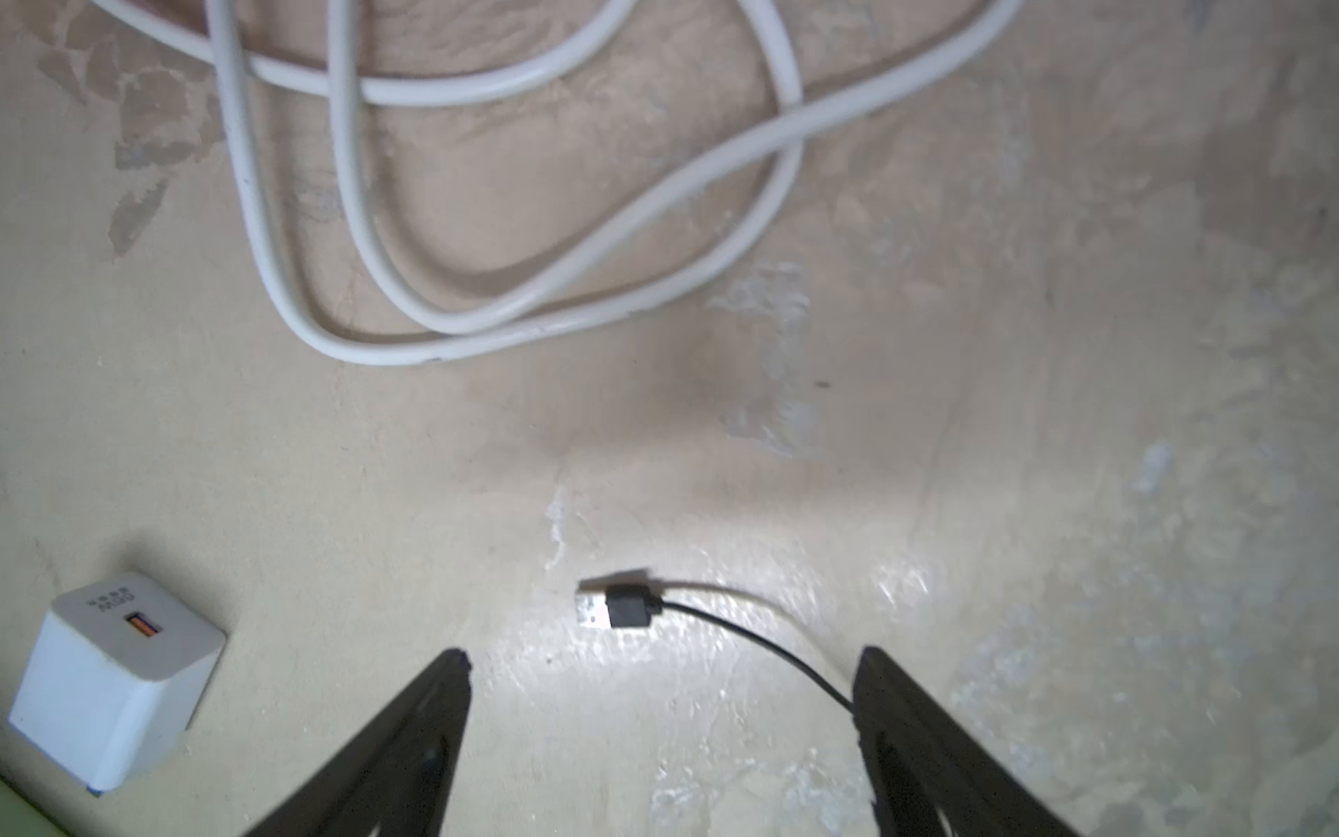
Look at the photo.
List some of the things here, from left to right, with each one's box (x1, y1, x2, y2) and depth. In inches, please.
1. white cable: [206, 0, 1023, 365]; 5.8 in
2. black usb cable: [576, 584, 853, 712]; 6.4 in

